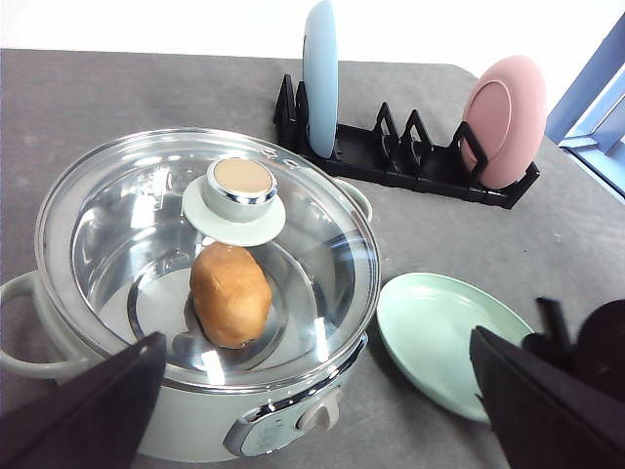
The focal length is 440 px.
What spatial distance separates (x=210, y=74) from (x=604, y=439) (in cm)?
77.4

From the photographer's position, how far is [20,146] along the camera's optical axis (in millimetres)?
508

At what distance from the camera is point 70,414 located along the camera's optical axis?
8.2cm

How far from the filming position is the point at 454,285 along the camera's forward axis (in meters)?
0.56

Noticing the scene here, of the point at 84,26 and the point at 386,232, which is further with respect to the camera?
the point at 84,26

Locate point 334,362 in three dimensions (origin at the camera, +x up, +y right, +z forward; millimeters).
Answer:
(-85, 6, 294)

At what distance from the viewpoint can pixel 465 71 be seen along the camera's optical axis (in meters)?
1.15

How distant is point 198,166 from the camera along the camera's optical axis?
0.40 m

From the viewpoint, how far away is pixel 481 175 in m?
0.71

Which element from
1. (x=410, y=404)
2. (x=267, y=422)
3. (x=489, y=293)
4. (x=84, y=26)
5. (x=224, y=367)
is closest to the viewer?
(x=267, y=422)

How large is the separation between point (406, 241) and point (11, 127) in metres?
0.51

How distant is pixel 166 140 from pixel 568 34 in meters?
1.33

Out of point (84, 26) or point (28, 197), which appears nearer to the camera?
point (28, 197)

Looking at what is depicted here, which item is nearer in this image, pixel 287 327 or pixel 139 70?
pixel 287 327

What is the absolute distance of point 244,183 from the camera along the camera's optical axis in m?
0.29

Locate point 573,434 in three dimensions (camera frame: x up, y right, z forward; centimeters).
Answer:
(-3.7, 4.5, 8.1)

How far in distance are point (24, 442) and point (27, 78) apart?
2.196ft

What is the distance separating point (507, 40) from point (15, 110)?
44.06 inches

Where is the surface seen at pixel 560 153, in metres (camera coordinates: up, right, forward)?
(0.176, 0.516, 0.980)

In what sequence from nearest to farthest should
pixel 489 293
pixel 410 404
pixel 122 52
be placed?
pixel 410 404, pixel 489 293, pixel 122 52

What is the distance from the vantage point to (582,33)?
4.318 ft

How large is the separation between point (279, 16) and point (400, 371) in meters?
0.66

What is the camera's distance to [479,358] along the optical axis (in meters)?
0.12
